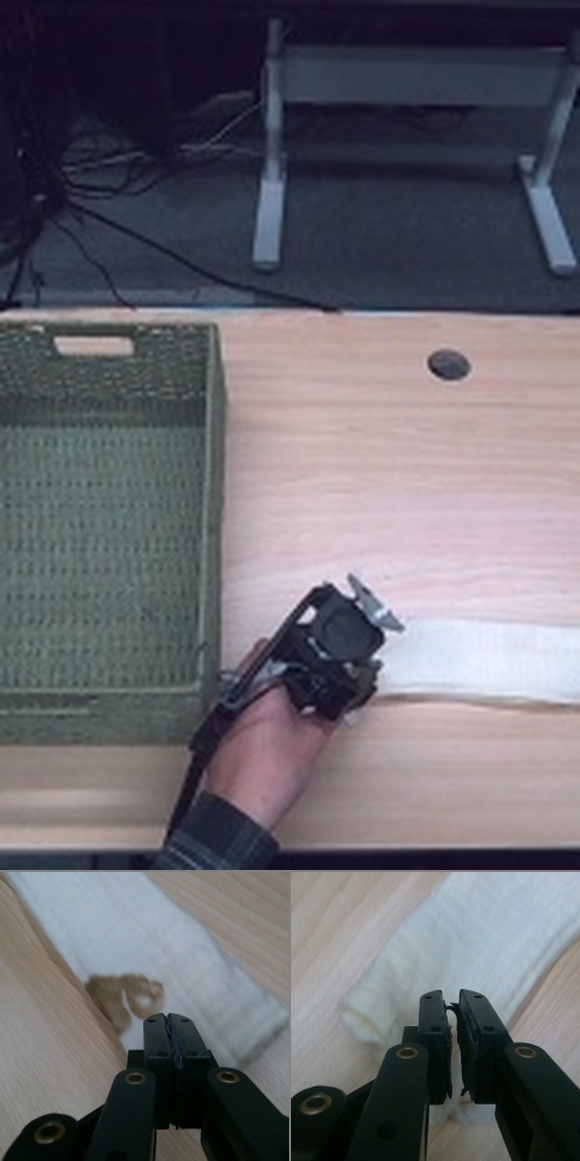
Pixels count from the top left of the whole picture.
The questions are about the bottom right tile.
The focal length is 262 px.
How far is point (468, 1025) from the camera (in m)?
0.092
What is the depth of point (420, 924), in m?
0.143
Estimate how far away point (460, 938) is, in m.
0.141
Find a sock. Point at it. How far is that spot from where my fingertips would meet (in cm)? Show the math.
Where the fingertips would meet: at (455, 1021), depth ≈ 11.2 cm
Sock: at (502, 938), depth ≈ 14.2 cm
Forward = object depth - fingertip depth = 14.2 - 11.2 = 3.0 cm
Right of the fingertips ≈ 2.8 cm
Down from the fingertips ≈ -4.4 cm
Straight-line distance = √(forward² + right² + down²) = √(3.0² + 2.8² + (-4.4)²) = 6.0 cm
